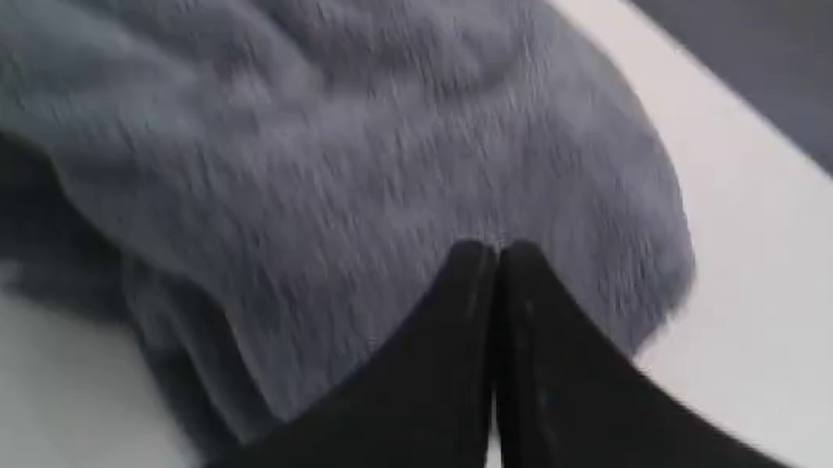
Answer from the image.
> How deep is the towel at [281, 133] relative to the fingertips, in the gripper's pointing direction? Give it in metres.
0.08 metres
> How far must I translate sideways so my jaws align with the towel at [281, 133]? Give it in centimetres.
left: 5 centimetres
